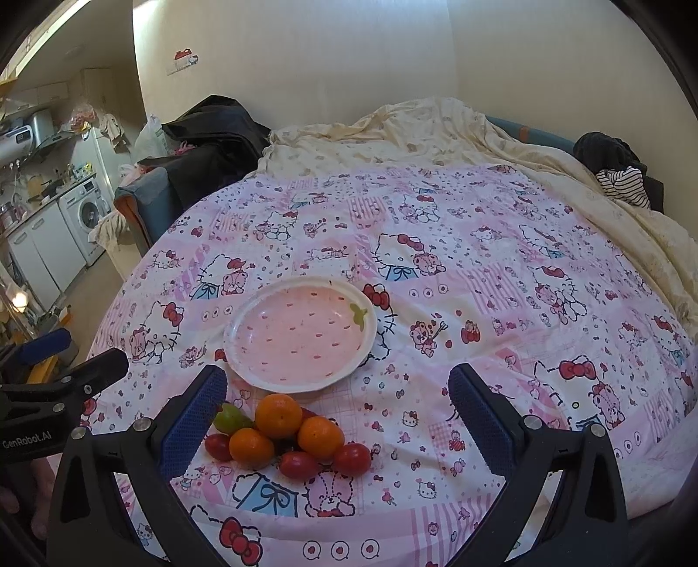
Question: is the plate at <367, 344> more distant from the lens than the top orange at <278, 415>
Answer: yes

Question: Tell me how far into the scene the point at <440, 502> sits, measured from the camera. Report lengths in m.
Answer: Its depth is about 0.159 metres.

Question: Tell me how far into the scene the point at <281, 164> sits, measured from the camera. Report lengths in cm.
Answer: Around 105.4 centimetres.

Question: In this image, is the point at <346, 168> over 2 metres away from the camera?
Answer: no

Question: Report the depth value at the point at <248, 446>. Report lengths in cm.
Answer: The camera is 20.2 centimetres from the point at <248, 446>.

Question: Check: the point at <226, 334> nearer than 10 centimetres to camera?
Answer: no

